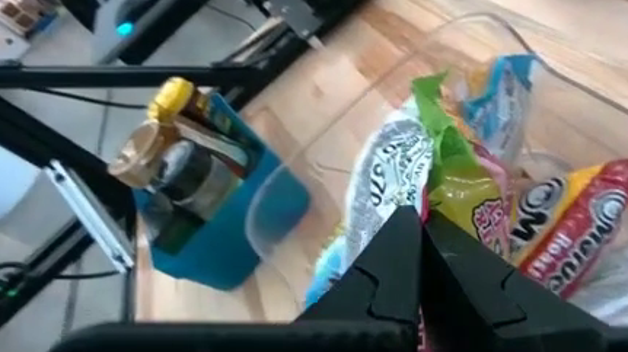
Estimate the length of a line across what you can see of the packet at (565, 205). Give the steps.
Real size ≈ 3.4 cm
Opposite edges: (537, 186), (611, 237)
Apparent size = √((611 - 537)² + (237 - 186)²) = 90 px
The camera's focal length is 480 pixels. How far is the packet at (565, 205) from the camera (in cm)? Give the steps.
Depth = focal length × real size / apparent size = 480 × 3.4 / 90 = 18.1 cm
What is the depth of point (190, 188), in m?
0.350
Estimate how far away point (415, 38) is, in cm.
46.5
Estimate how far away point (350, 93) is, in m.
0.474
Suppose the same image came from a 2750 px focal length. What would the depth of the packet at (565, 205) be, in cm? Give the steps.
Depth = focal length × real size / apparent size = 2750 × 3.4 / 90 = 103.9 cm
